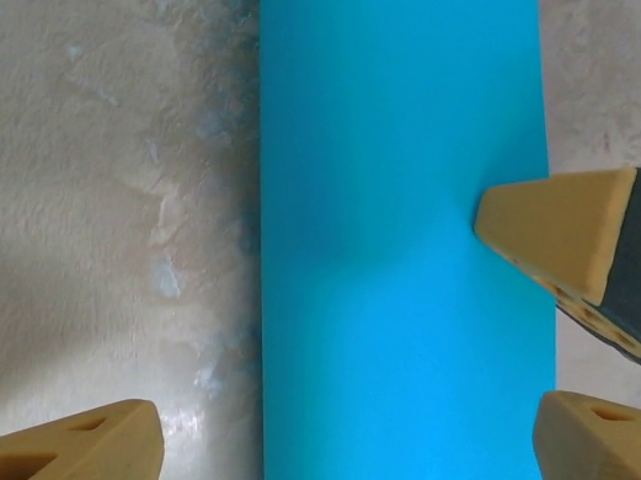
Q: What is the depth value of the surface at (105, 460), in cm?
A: It's 7.6cm away.
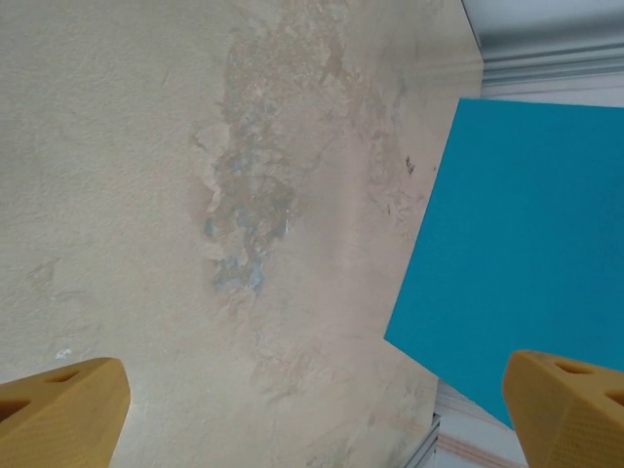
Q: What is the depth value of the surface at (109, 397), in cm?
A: It's 8.8cm away.
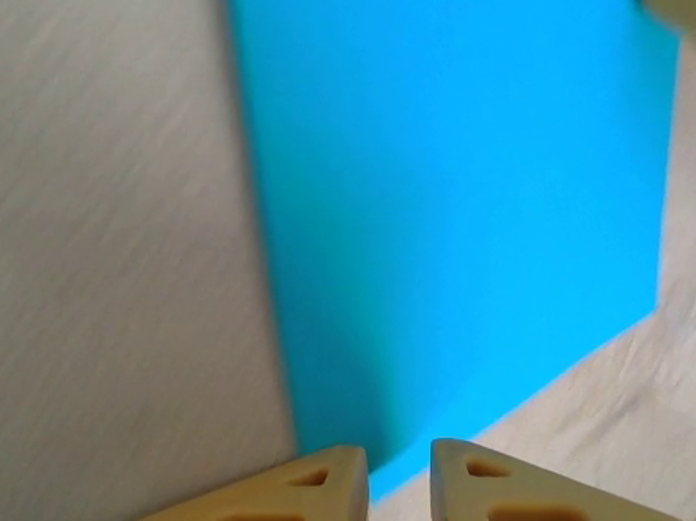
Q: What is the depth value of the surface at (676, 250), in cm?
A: It's 14.2cm away.
